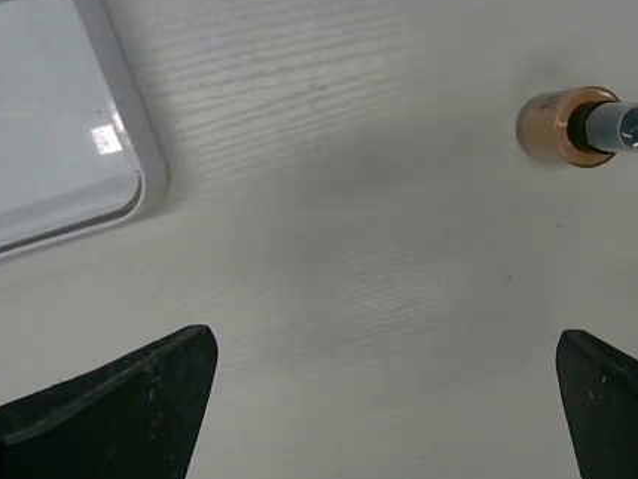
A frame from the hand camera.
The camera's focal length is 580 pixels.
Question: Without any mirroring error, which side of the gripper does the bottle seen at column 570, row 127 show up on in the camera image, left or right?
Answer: right

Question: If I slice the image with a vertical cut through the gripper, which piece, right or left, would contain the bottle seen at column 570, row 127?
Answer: right

